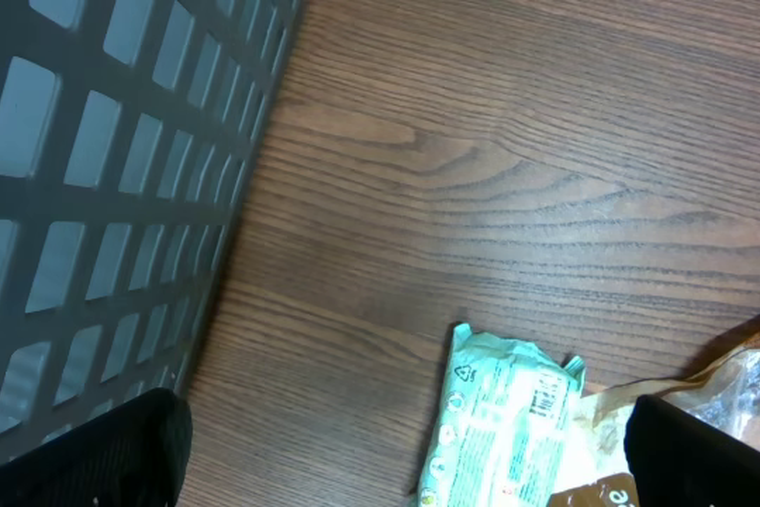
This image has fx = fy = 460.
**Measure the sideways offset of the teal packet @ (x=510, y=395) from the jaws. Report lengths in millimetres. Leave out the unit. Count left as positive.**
-62

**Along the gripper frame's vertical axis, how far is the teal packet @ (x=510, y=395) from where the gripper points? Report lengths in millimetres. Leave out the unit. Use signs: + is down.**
+112

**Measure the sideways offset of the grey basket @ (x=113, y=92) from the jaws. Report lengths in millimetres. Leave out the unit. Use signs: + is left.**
+82

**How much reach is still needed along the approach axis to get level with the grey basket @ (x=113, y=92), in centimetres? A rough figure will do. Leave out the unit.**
7

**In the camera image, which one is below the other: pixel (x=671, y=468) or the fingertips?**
pixel (x=671, y=468)

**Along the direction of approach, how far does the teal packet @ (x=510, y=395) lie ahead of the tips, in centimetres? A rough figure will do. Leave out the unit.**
13

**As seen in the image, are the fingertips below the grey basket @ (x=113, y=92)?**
yes

